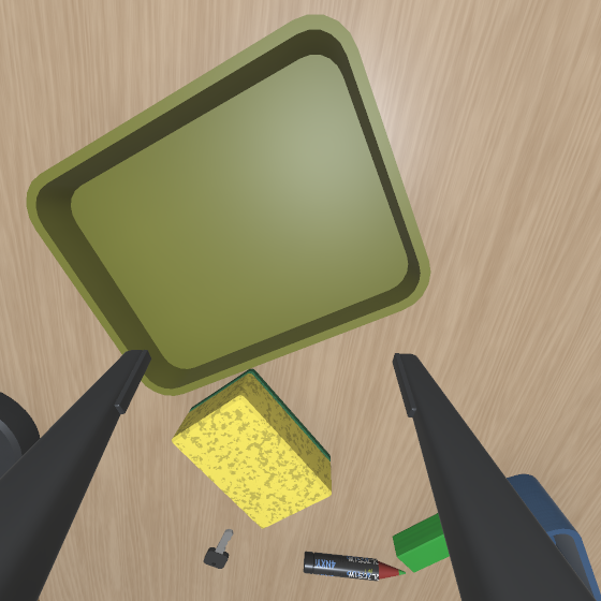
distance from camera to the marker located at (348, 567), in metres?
0.273 metres.
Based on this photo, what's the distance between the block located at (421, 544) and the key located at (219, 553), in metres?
0.187 metres.
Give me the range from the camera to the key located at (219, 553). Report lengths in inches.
11.5 inches.
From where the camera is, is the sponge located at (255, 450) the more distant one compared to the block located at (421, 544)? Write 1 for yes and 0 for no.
0
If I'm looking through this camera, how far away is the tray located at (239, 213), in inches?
7.4 inches.
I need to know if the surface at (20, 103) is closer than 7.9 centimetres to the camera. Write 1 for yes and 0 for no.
0
